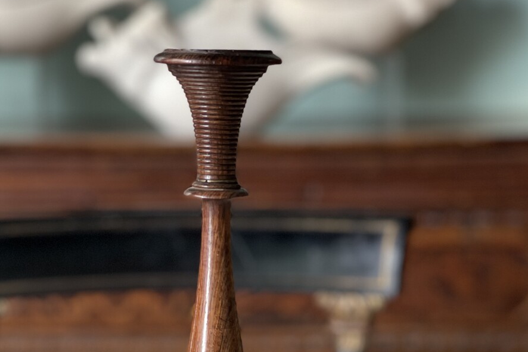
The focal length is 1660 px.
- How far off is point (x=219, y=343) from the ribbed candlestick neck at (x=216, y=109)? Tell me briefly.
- The distance is about 10.3 centimetres.
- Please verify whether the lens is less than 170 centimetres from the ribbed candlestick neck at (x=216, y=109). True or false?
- true
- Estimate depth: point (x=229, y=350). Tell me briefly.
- The depth is 73.9 centimetres.
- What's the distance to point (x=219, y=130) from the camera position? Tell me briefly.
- About 71.9 centimetres.
